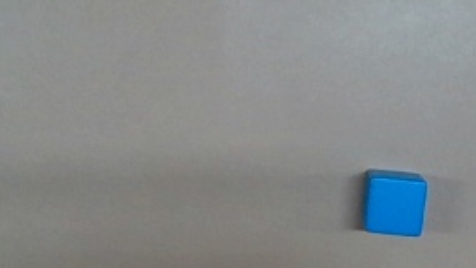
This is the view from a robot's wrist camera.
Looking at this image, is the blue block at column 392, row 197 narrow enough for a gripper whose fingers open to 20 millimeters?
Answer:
No
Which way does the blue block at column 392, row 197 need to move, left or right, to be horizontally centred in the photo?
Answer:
Left
